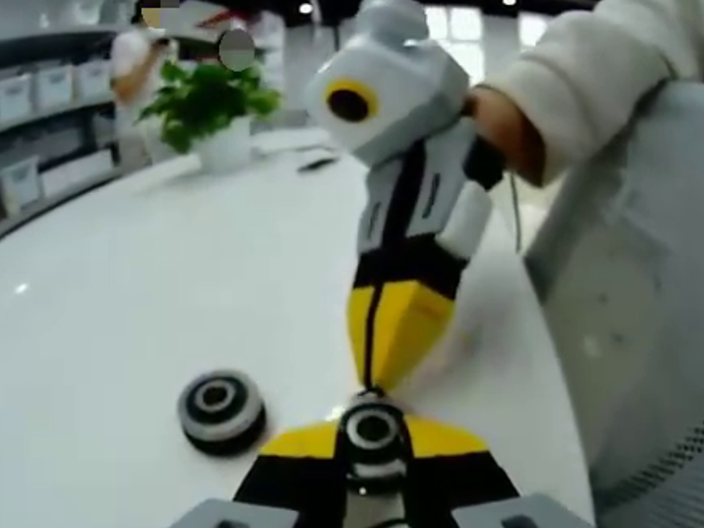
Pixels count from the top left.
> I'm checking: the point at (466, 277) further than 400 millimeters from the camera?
No.
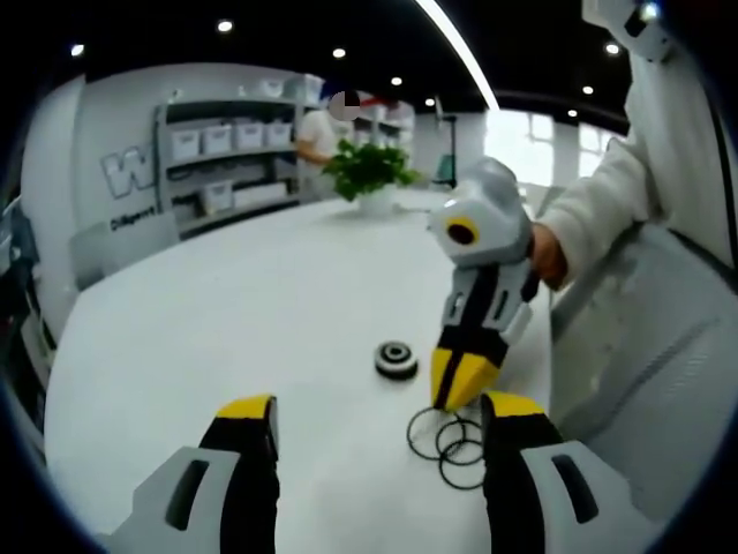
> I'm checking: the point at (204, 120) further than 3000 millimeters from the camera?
No.
